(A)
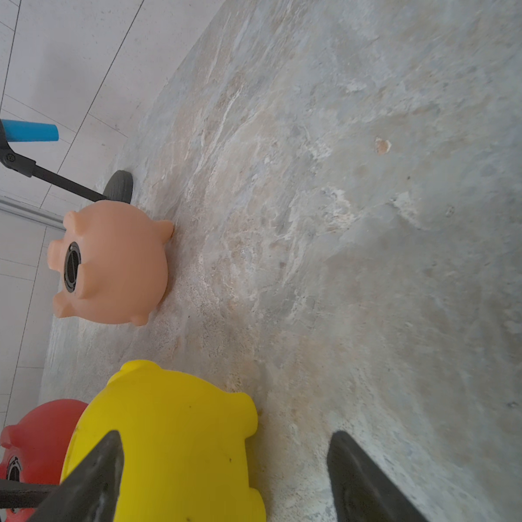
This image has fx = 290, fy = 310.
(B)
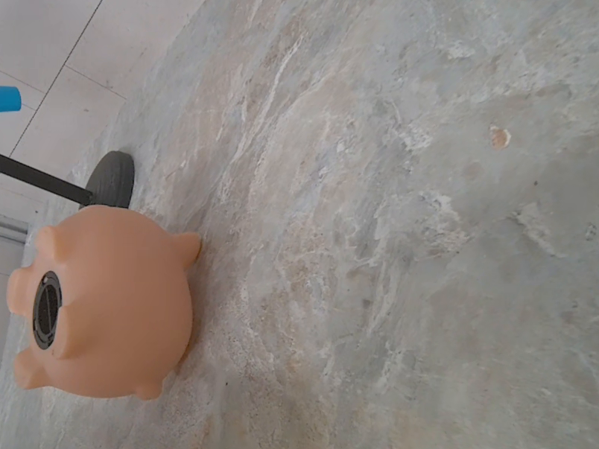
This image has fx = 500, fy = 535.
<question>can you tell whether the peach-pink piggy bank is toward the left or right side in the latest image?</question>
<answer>left</answer>
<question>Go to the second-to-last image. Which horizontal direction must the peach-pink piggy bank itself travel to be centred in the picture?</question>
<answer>right</answer>
